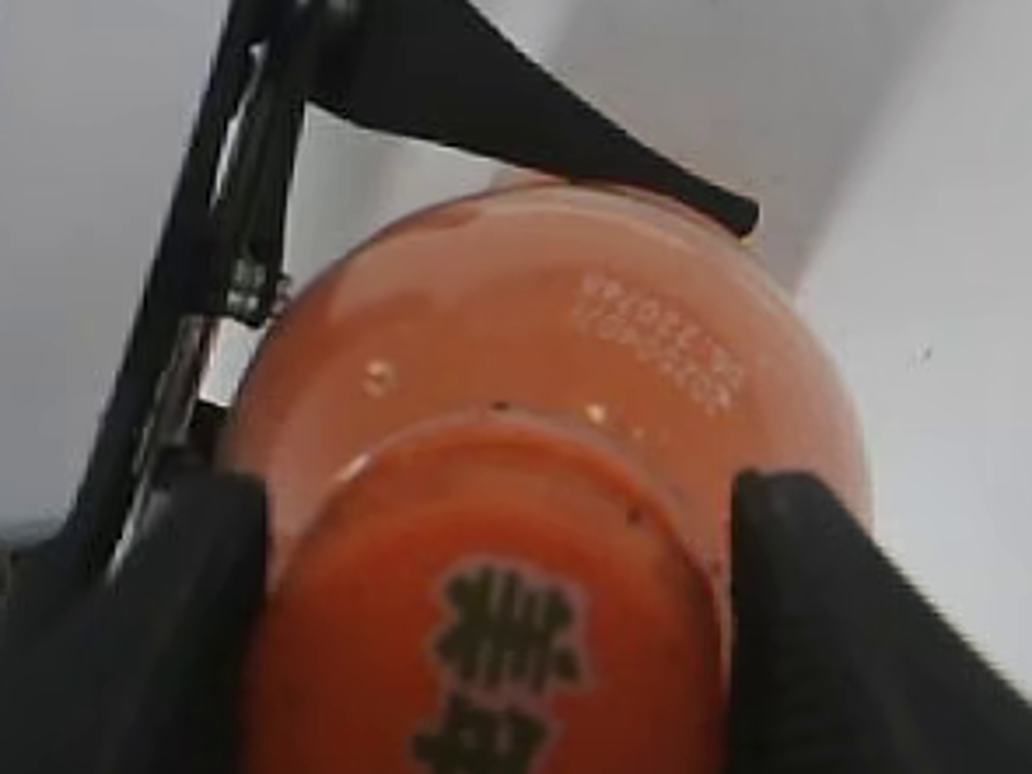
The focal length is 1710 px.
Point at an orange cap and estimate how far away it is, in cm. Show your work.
Location: (488, 656)
Edge pixels: (250, 696), (722, 696)
Size in pixels = 722 - 250 = 472 px
Physical size ≈ 2.8 cm
Distance from the camera = focal length * physical size / size in pixels = 1710 * 2.8 / 472 = 10.1 cm
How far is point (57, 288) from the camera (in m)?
0.149
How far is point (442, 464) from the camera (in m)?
0.106
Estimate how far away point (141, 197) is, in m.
0.151
